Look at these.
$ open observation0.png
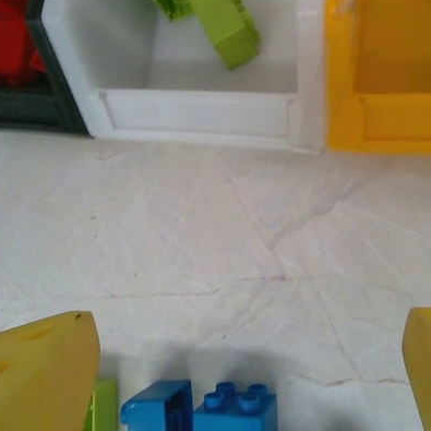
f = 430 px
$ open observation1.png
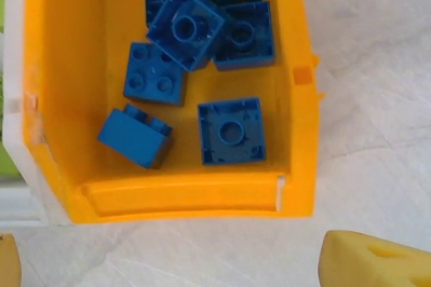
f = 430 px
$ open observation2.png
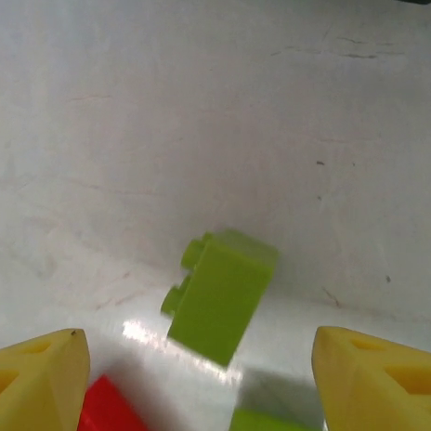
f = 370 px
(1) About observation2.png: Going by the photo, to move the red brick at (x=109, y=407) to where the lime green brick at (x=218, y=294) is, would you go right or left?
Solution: right
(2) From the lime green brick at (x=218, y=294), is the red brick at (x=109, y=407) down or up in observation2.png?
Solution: down
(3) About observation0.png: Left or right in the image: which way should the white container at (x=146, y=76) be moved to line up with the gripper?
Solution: right
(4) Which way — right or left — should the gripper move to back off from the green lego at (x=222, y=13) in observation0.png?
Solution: right
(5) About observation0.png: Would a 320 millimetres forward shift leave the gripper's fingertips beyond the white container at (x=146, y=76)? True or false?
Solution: true
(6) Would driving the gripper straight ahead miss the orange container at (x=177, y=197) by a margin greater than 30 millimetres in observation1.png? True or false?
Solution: true
